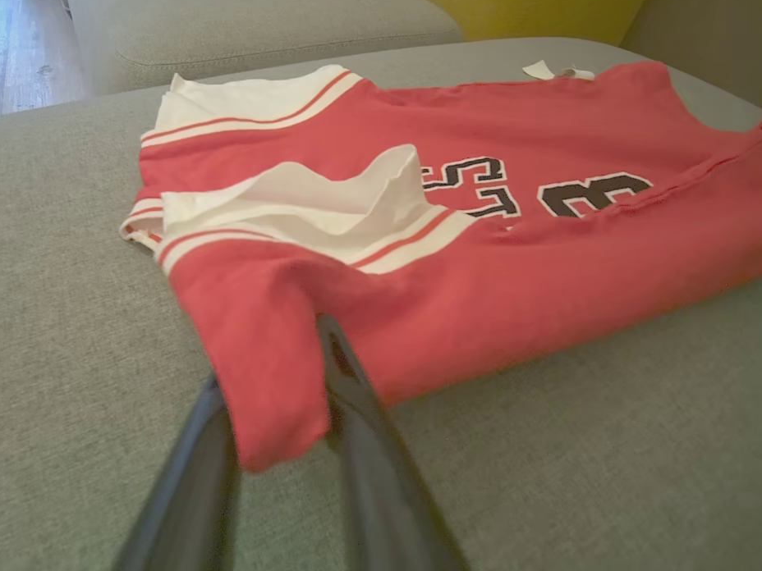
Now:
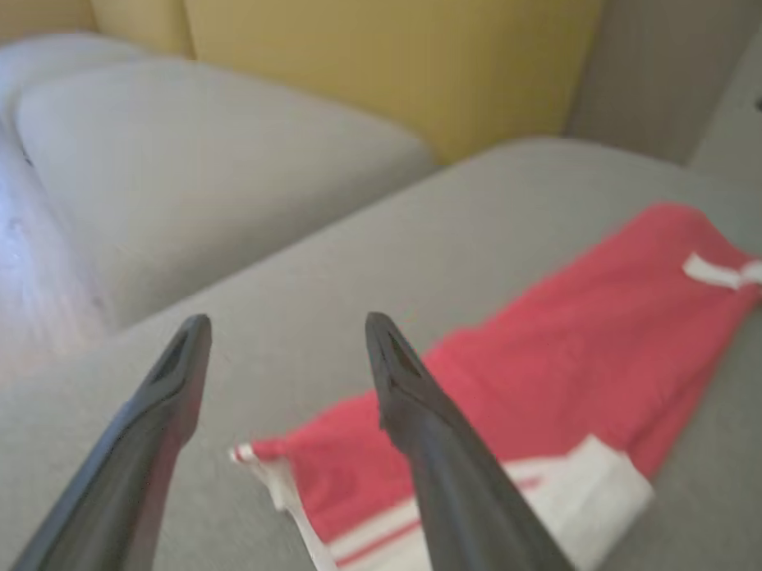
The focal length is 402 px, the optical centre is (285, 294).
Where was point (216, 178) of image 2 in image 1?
[227, 6]
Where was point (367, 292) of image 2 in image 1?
hidden
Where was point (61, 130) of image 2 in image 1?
out of view
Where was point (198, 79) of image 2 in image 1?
out of view
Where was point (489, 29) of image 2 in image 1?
out of view
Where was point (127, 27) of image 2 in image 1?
out of view
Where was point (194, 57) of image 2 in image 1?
out of view
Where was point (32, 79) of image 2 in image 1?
out of view
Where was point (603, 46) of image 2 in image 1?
out of view
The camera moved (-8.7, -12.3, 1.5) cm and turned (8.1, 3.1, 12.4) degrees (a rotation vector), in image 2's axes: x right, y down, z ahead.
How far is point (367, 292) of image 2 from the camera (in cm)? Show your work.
In image 1: hidden, so can't triangulate
Depth ≈ 32.8 cm
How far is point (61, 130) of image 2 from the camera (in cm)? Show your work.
In image 1: out of view, so can't triangulate
Depth ≈ 80.2 cm
